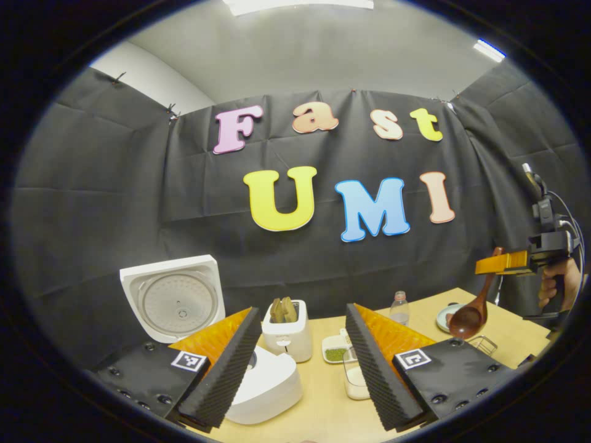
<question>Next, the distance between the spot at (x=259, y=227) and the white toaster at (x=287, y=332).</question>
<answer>22 inches</answer>
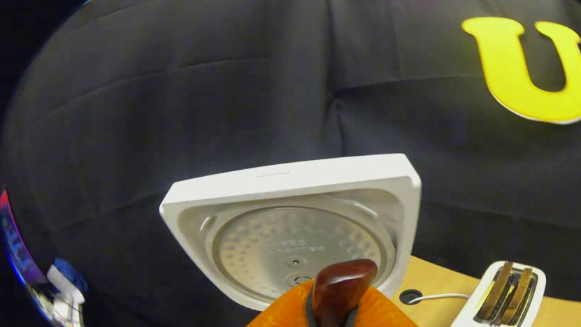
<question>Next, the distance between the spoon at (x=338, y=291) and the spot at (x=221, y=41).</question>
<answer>34 inches</answer>
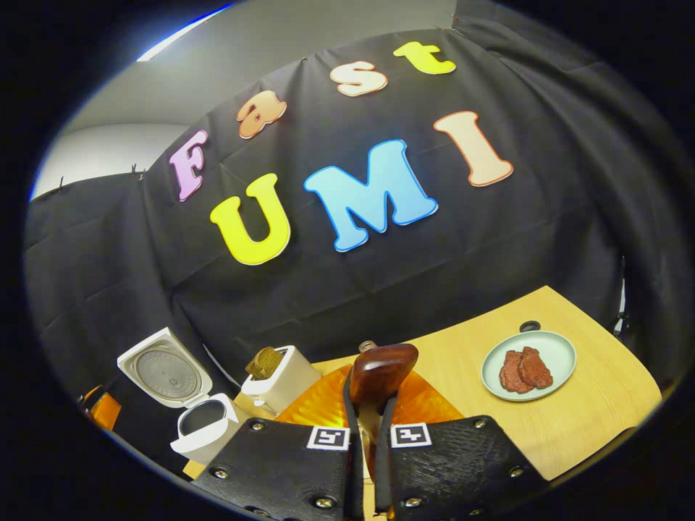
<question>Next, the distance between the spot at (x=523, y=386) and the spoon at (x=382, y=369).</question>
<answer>16 inches</answer>
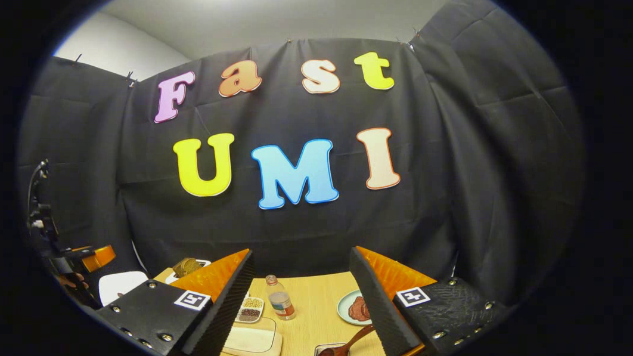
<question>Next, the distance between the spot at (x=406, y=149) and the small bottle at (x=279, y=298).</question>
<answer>34 inches</answer>
